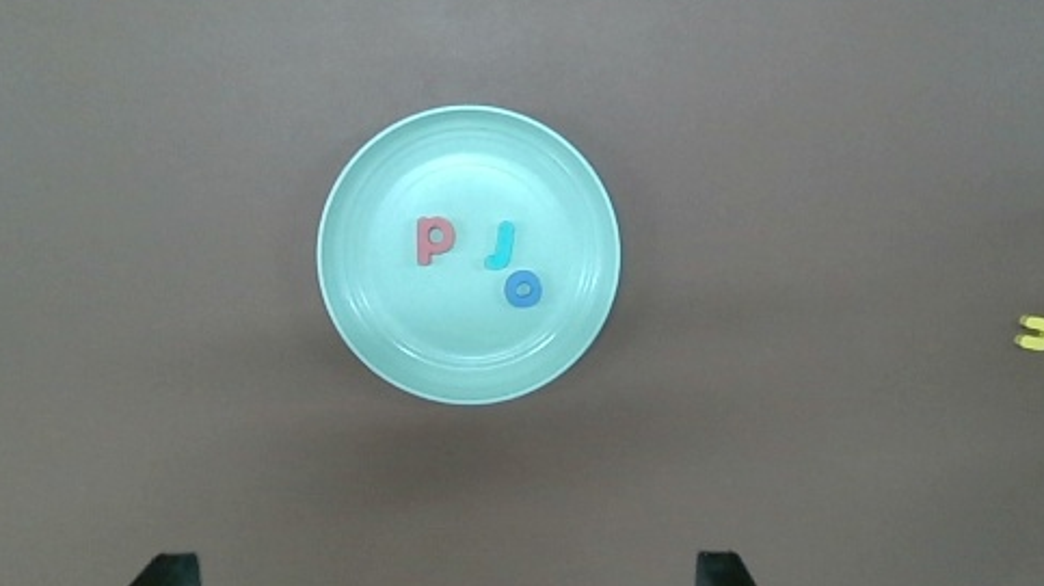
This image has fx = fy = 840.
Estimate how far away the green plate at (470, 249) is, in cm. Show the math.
Actual span ≈ 19.6 cm
Edges: (318, 255), (619, 255)
Span in pixels = 619 - 318 = 301 px
Depth = focal length · actual span / span in pixels = 840 · 19.6 / 301 = 54.7 cm
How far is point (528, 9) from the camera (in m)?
0.553
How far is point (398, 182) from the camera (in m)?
0.555
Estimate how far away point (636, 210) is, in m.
0.572
